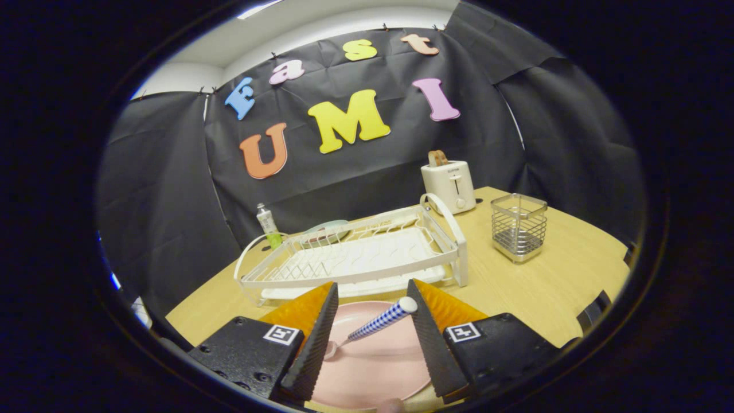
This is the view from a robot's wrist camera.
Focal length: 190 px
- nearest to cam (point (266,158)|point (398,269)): point (398,269)
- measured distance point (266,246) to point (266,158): 498 millimetres
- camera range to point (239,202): 797 millimetres
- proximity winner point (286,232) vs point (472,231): point (472,231)
